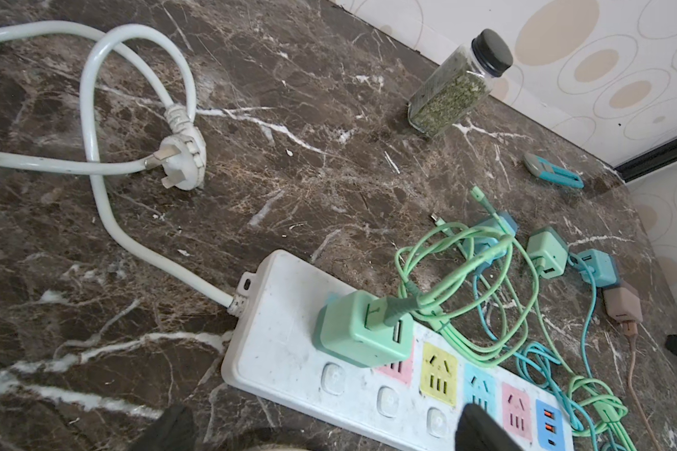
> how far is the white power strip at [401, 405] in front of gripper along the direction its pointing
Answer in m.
0.089 meters
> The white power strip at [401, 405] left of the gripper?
Nope
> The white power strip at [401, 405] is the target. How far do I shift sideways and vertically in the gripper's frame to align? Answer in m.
Right: 0.053 meters, down: 0.107 meters
